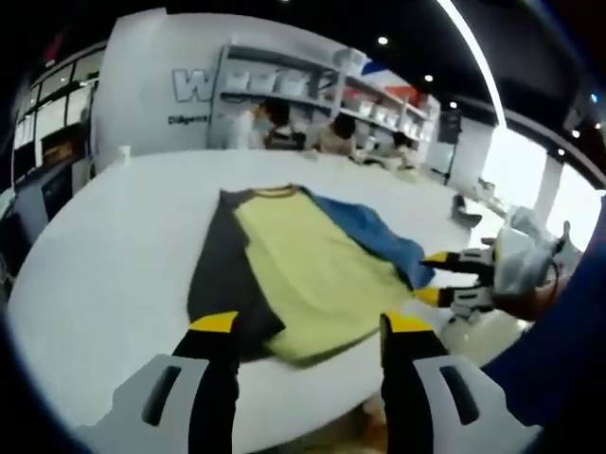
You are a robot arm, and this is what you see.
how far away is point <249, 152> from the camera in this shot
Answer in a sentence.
The depth of point <249, 152> is 102 centimeters.
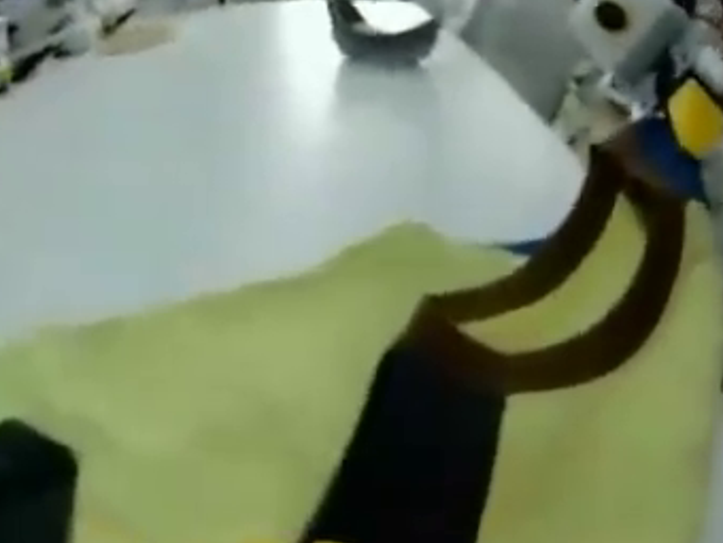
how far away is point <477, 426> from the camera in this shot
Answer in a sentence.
The depth of point <477, 426> is 16 centimeters.
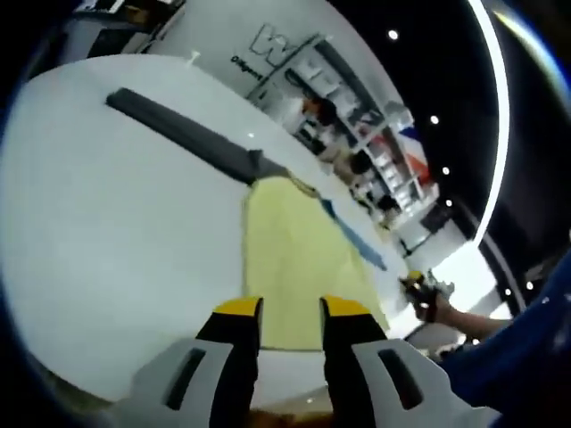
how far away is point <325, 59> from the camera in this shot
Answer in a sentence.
The depth of point <325, 59> is 205 centimeters.
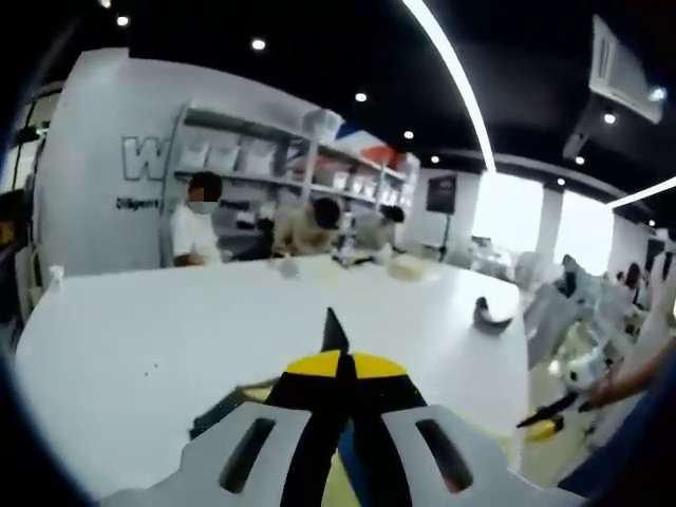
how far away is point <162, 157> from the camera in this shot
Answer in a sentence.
The depth of point <162, 157> is 166 centimeters.
